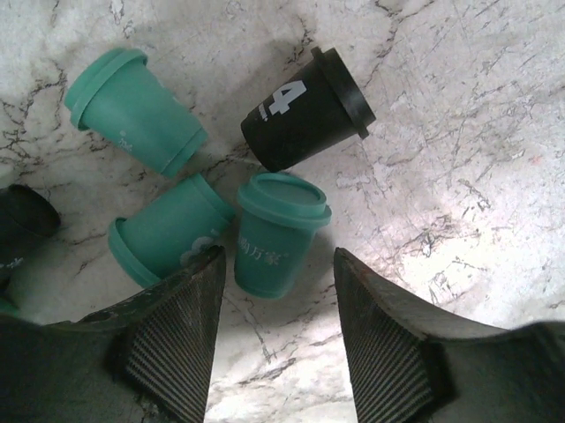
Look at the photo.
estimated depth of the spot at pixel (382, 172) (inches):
5.8
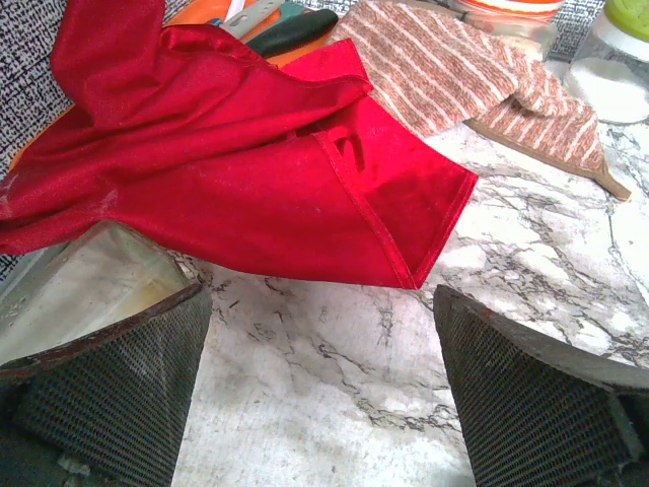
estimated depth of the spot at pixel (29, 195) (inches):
8.6
